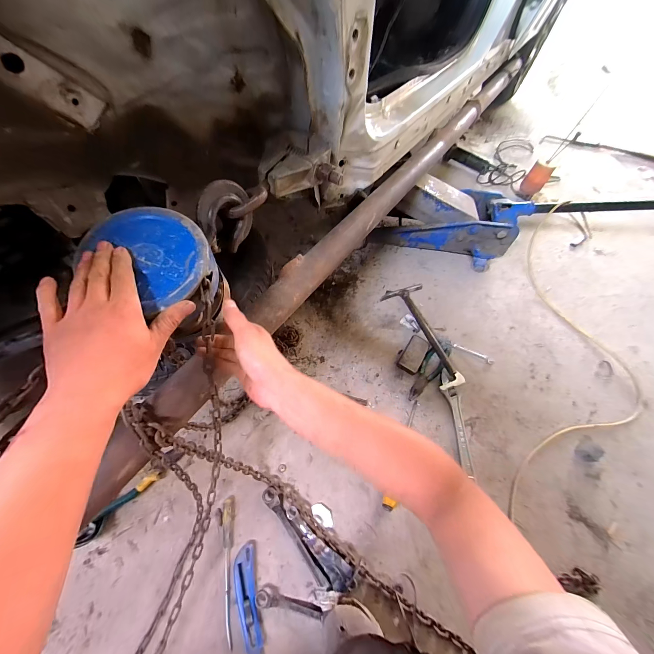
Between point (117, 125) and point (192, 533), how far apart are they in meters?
0.746

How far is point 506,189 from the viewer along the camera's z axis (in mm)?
1236

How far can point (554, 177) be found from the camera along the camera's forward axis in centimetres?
131.9

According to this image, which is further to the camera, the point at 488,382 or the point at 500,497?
the point at 488,382

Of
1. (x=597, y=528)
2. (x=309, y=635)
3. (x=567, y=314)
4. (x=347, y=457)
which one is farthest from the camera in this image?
(x=567, y=314)

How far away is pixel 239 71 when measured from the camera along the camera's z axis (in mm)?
432

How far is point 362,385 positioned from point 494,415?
34.2 cm

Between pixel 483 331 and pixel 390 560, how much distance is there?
0.655m

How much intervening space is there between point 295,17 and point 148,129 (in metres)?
0.292

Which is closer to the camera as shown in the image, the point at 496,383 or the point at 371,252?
the point at 496,383

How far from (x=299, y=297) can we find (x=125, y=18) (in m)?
0.419

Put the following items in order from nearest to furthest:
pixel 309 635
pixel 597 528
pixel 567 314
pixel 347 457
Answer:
pixel 347 457
pixel 309 635
pixel 597 528
pixel 567 314

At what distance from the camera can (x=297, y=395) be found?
299mm

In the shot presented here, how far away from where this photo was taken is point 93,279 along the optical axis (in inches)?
10.80

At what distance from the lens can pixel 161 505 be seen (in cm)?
58.9

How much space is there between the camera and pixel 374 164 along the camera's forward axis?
0.617 meters

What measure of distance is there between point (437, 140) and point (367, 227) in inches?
19.37

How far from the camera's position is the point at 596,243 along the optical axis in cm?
108.4

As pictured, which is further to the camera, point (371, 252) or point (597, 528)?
point (371, 252)

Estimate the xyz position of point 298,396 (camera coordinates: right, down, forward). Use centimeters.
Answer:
(-3.0, 7.5, 29.9)

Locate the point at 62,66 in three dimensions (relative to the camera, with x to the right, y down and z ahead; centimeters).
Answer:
(-33.3, -32.8, 34.9)

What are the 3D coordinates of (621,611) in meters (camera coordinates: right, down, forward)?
(0.610, 0.590, 0.574)

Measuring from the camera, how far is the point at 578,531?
0.617m
